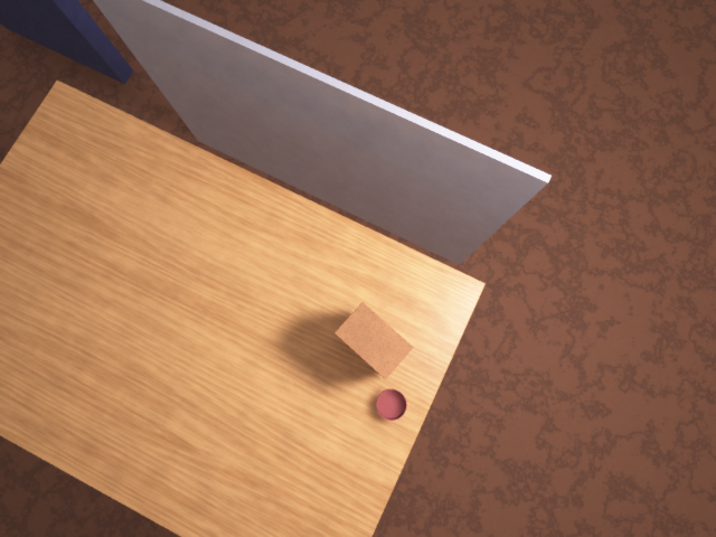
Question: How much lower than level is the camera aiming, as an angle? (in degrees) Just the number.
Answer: 79

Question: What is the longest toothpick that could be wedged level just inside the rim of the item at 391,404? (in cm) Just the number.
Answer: 6.9

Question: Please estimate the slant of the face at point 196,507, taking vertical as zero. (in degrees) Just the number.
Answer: 90

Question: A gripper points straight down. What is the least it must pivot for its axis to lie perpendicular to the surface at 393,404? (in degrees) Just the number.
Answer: 0

